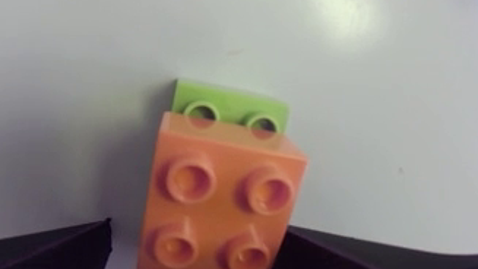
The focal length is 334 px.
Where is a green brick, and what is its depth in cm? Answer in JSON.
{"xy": [231, 104], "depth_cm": 10.3}
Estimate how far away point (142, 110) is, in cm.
10.4
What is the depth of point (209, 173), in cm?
7.8
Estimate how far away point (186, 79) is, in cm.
10.2
